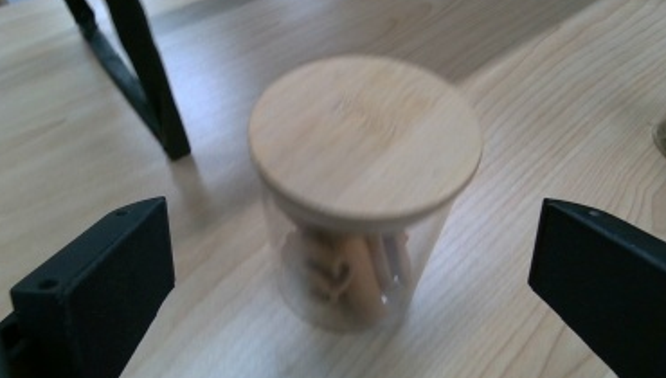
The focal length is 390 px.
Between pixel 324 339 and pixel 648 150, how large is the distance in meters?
0.260

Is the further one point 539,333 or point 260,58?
point 260,58

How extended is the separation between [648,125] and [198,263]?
0.330 metres

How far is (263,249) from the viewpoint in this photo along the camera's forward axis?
228 mm

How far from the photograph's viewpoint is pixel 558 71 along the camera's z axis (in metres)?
0.336

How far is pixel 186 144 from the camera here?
26.7 centimetres

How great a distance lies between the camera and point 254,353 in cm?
19.2

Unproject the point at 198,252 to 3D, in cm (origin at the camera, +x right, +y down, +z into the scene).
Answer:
(-7.9, 3.8, 22.6)

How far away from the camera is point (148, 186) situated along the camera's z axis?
255 mm

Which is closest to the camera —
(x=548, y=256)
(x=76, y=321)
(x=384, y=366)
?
(x=76, y=321)

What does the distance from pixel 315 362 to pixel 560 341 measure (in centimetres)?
12.3

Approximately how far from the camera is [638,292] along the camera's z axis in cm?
7.1

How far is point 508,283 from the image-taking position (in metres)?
0.218

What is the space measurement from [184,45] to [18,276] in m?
0.237

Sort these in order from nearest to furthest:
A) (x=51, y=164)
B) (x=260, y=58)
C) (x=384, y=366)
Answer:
(x=384, y=366) < (x=51, y=164) < (x=260, y=58)

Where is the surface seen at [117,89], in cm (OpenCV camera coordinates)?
(-18.1, -8.4, 31.6)

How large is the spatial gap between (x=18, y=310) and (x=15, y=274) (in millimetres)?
211

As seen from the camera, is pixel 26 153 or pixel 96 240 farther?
pixel 26 153

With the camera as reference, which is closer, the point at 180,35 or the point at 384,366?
the point at 384,366

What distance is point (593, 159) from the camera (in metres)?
0.275

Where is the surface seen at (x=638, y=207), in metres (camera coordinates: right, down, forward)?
(0.189, 0.012, 0.250)

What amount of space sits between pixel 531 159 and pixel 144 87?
0.259m

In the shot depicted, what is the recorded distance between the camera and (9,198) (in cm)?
24.7
